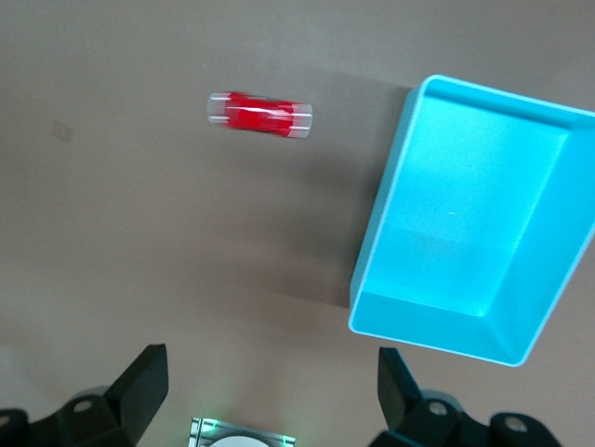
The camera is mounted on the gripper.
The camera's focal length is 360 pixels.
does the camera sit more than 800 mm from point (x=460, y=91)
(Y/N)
N
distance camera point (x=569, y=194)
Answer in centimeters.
44.7 cm
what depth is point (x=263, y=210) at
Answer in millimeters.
525 mm
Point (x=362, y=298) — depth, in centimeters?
54.3 cm
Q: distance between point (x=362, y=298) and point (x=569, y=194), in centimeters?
30.2 cm
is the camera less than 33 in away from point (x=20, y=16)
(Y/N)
Y
